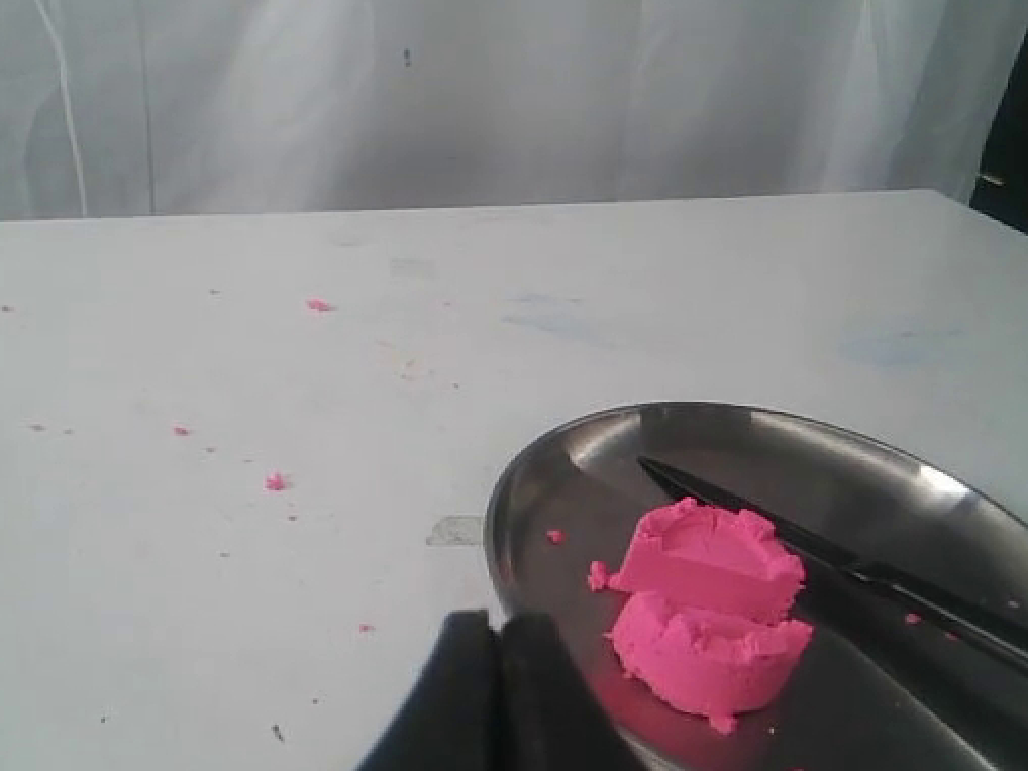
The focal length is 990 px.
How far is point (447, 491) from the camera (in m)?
0.452
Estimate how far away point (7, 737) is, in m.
0.308
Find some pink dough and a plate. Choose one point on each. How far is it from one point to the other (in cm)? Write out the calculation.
Pink dough: at (720, 560), depth ≈ 38.9 cm
Plate: at (917, 741), depth ≈ 35.6 cm
Gap in the image plane ≈ 8.6 cm
Depth gap = 38.9 - 35.6 = 3.3 cm
Total distance = √(gap in the image plane² + depth gap²) = √(8.6² + 3.3²) = 9.2 cm
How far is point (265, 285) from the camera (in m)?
0.626
